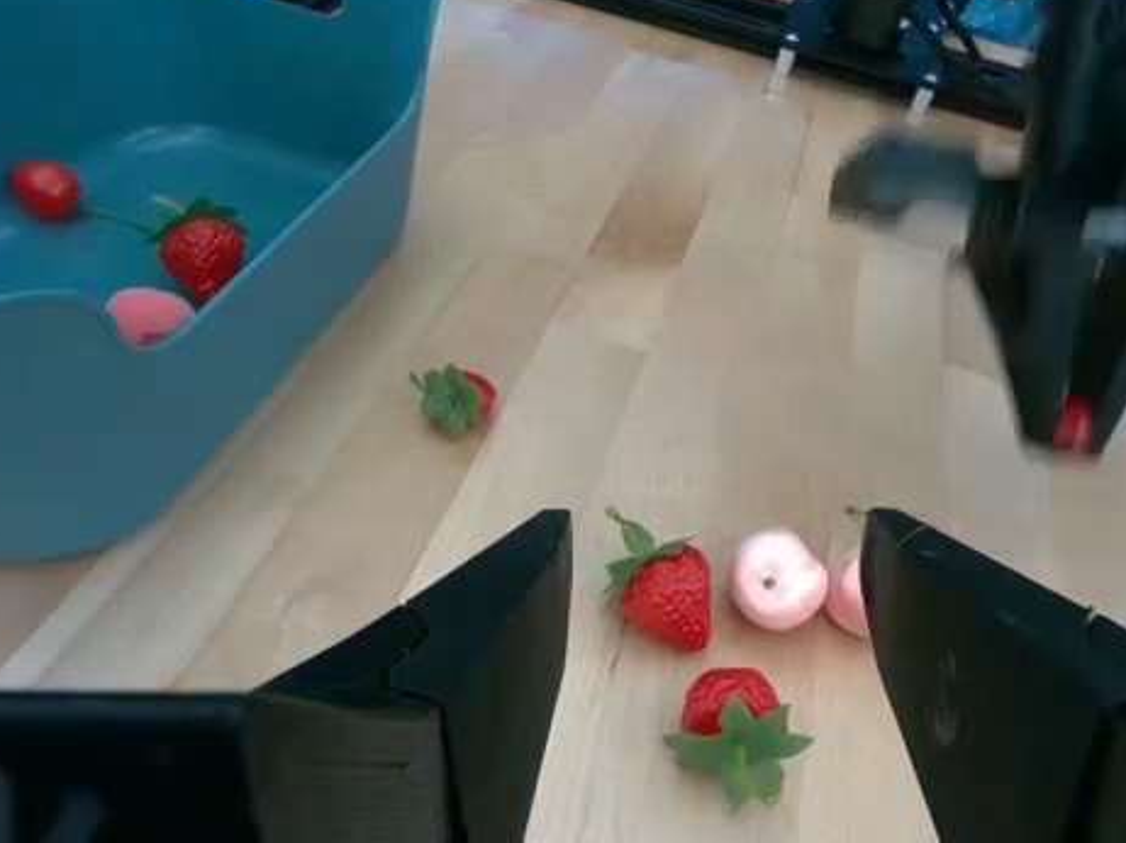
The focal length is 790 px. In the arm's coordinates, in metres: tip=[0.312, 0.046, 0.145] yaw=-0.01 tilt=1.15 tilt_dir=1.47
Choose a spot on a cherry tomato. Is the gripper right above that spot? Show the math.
Cherry tomato: pixel (47, 186)
Going straight down, the gripper lands: below the picture
Error right in the picture ≈ -0.243 m
Error up in the picture ≈ 0.244 m
Picture right, in the arm's axes = (cos(yaw), sin(yaw)) = (cos(-0.01), sin(-0.01)) = (1.000, -0.010)
Picture up, in the arm's axes = (-sin(yaw), cos(yaw)) = (0.010, 1.000)
Move = error right · picture right + error up · picture up = -0.243 · (1.000, -0.010) + 0.244 · (0.010, 1.000) = (-0.241, 0.246) m
Goal = tip + move = (0.312, 0.046) + (-0.241, 0.246) = (0.071, 0.292) m
Length of the move = √((-0.241)² + 0.246²) = 0.344 m
Lined up (within 0.02 m)? 0.344 ≥ 0.02, so no
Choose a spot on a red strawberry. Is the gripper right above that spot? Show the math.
Red strawberry: pixel (459, 391)
Going straight down, the gripper lands: below the picture
Error right in the picture ≈ -0.054 m
Error up in the picture ≈ 0.159 m
Picture right, in the arm's axes = (cos(yaw), sin(yaw)) = (cos(-0.01), sin(-0.01)) = (1.000, -0.010)
Picture up, in the arm's axes = (-sin(yaw), cos(yaw)) = (0.010, 1.000)
Move = error right · picture right + error up · picture up = -0.054 · (1.000, -0.010) + 0.159 · (0.010, 1.000) = (-0.052, 0.160) m
Goal = tip + move = (0.312, 0.046) + (-0.052, 0.160) = (0.260, 0.206) m
Length of the move = √((-0.052)² + 0.160²) = 0.168 m
Lined up (within 0.02 m)? 0.168 ≥ 0.02, so no
